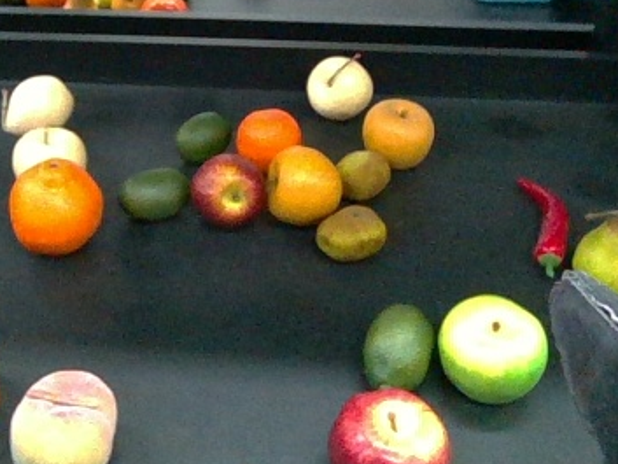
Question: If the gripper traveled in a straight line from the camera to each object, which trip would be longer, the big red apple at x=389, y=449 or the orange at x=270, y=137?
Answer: The orange.

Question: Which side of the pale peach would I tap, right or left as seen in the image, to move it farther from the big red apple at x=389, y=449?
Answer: Right.

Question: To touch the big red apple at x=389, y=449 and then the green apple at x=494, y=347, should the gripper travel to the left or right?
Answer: Right.

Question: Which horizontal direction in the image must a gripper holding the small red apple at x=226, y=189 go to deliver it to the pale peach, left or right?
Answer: Left.

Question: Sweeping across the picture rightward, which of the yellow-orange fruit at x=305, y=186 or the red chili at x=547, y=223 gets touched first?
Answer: The yellow-orange fruit.

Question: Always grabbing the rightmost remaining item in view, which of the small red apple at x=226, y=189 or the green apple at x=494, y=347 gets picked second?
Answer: The small red apple.

